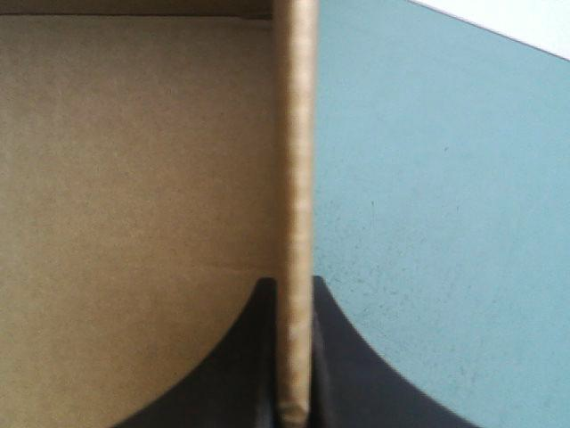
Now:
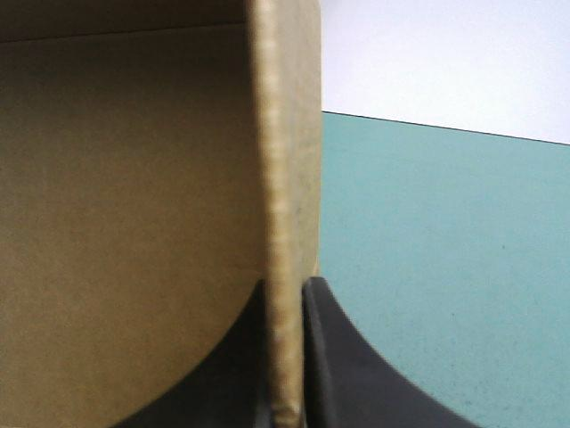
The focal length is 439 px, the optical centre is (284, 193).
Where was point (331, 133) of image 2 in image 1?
out of view
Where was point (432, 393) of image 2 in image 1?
[312, 259]
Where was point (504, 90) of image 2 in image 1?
out of view
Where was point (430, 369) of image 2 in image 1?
[317, 239]
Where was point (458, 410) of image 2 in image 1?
[331, 277]
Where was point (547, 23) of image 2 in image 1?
out of view
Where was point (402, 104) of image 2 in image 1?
out of view
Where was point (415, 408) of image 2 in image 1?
on the gripper
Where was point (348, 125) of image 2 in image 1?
out of view
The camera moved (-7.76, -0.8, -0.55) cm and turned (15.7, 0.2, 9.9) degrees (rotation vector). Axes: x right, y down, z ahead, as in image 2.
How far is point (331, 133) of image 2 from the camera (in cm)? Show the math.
Same point in image 1: out of view, so can't triangulate
Estimated depth ≈ 50.1 cm
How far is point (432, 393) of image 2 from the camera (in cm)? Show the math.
Same point in image 1: (312, 259)
Lens distortion: small
Without the rotation = (312, 259) rotated by (-15.7, -0.2, -9.9) degrees = (336, 384)
Disparity in x = 336 − 432 = -96 px
Pixels from centre = 336 − 284 = 52 px
Depth = (focal length × move right − pixels from centre × move ahead) ÷ disparity = (439 × (-7.76) − 52 × (-0.55)) ÷ (-96) = (-3406.64 − (-28.6)) ÷ (-96) = -3378.04 ÷ (-96) = 35.2 cm
